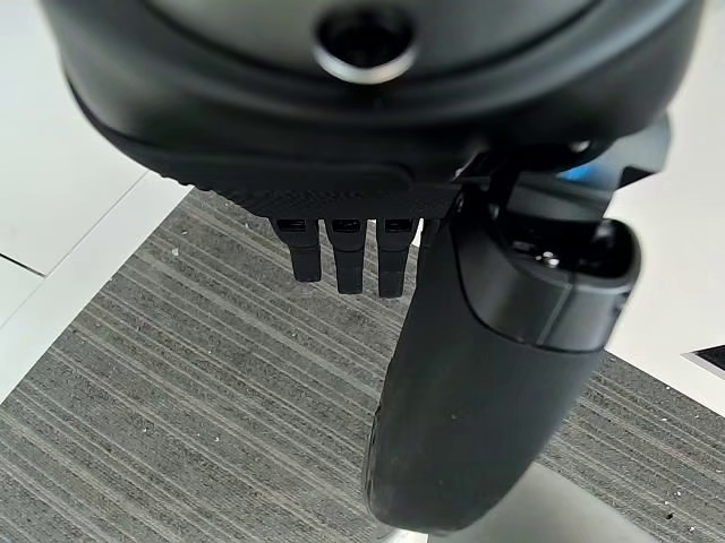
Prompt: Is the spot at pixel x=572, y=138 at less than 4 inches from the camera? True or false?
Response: True

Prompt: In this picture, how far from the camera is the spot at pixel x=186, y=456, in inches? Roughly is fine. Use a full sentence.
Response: In this image, the depth of the spot at pixel x=186, y=456 is roughly 19 inches.

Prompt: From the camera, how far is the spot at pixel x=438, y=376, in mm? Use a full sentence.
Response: The distance from the camera to the spot at pixel x=438, y=376 is 64 millimetres.

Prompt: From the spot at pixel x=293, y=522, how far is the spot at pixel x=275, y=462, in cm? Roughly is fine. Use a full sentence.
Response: A straight line from the spot at pixel x=293, y=522 to the spot at pixel x=275, y=462 would be 8 centimetres long.

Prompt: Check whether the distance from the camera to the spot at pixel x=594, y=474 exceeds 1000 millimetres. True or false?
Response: False

